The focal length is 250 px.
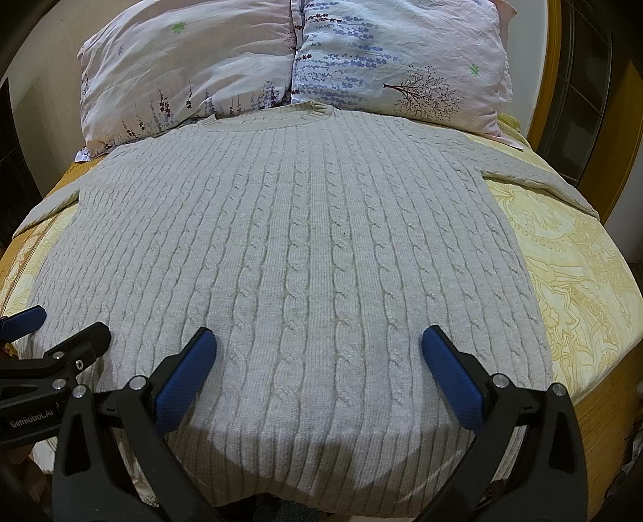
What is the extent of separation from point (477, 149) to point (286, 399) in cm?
34.7

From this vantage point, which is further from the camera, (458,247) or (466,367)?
(458,247)

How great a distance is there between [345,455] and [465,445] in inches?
2.01

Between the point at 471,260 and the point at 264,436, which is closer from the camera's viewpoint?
the point at 264,436

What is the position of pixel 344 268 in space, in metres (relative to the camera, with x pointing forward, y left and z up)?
(0.126, -0.012, -0.003)

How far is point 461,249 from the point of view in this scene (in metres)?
0.136

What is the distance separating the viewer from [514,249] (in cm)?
13.6

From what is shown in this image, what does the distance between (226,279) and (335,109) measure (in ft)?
1.103

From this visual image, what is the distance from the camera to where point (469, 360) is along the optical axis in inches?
2.85

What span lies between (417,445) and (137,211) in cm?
23.3

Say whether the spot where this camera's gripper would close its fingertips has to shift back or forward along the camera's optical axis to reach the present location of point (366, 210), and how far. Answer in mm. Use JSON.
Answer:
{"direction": "forward", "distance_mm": 28}

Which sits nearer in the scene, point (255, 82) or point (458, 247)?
point (458, 247)

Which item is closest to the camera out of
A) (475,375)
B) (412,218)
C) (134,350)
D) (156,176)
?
(475,375)

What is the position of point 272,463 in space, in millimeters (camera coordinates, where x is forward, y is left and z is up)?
(67, 18, -74)

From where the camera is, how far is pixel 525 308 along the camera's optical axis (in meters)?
0.106

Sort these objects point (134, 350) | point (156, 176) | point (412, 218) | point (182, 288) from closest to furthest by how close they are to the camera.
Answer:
point (134, 350), point (182, 288), point (412, 218), point (156, 176)

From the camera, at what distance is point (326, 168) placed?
0.638 ft

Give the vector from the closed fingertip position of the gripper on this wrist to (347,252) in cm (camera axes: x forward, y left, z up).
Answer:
(0.4, -1.3, 4.2)

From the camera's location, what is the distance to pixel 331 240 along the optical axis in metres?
0.139

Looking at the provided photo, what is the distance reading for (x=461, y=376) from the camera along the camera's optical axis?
0.222 feet

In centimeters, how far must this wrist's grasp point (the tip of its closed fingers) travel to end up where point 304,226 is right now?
6.1

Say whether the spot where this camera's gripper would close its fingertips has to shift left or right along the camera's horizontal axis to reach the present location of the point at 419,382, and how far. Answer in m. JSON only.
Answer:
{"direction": "right", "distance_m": 0.040}

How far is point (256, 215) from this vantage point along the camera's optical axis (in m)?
0.152

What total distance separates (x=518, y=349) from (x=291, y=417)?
11.5 centimetres

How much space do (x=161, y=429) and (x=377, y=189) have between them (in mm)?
186

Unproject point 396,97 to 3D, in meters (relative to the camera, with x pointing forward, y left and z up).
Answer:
(0.319, -0.122, 0.265)

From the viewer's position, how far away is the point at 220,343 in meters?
0.097
